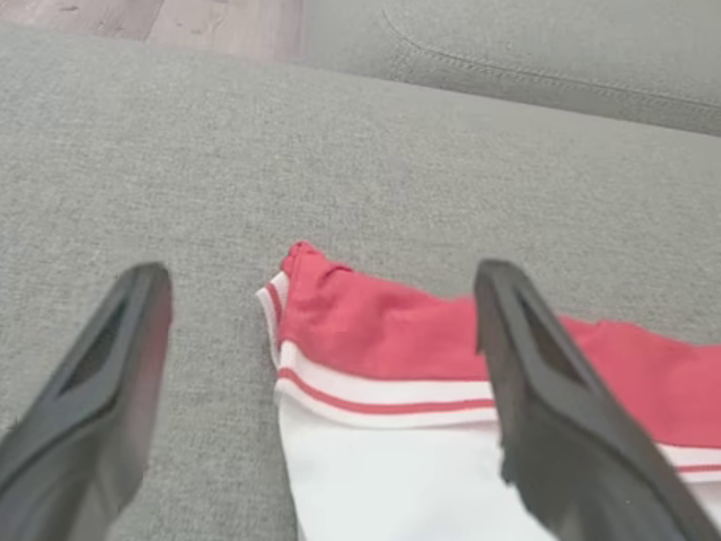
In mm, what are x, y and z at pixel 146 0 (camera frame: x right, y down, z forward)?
(-401, -508, 1396)

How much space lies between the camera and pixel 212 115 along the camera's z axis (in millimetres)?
351

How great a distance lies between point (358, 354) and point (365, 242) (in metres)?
0.071

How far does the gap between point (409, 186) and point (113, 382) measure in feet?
0.842

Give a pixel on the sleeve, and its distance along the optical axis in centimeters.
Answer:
(415, 504), 19.6 centimeters

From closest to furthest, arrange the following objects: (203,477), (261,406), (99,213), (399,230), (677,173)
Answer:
(203,477), (261,406), (99,213), (399,230), (677,173)

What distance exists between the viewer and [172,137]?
0.324m

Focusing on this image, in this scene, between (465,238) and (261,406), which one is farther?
(465,238)

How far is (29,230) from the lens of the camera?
0.258 meters

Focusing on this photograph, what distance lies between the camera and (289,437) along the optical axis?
20.7 cm

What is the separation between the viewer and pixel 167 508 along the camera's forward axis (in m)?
0.193

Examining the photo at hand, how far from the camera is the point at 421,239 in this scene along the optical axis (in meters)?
0.300

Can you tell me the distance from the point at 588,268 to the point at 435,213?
63 mm

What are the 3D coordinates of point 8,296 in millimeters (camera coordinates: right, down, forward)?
(-109, 8, 232)

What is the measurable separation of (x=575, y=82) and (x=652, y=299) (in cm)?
36.7

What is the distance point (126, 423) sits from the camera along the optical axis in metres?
0.082

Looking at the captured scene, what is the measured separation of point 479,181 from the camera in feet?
1.141

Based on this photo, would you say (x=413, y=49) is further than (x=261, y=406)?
Yes
